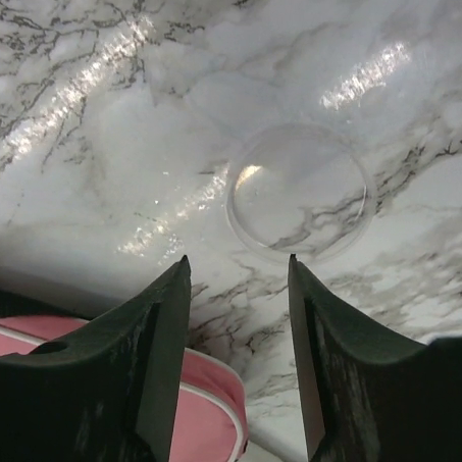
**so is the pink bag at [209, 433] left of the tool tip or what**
Yes

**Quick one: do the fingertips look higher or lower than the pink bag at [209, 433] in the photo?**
Higher

